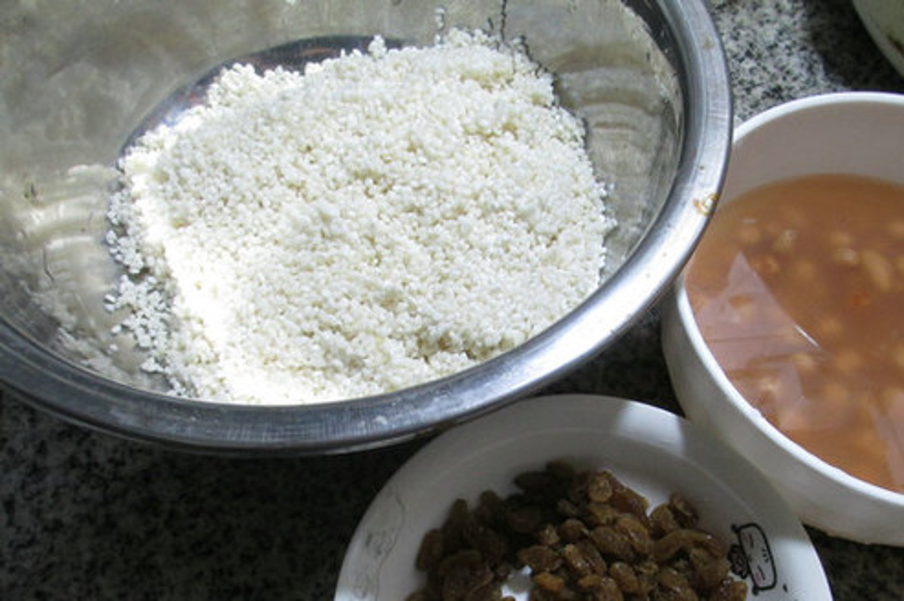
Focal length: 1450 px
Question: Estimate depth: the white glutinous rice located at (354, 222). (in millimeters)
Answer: about 456 mm

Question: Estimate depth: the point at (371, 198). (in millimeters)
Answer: about 465 mm

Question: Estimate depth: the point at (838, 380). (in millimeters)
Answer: about 448 mm

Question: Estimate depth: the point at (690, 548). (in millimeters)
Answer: about 432 mm

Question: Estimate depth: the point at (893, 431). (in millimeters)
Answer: about 443 mm

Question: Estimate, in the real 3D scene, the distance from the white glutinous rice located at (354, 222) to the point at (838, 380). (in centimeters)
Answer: about 15.9 cm

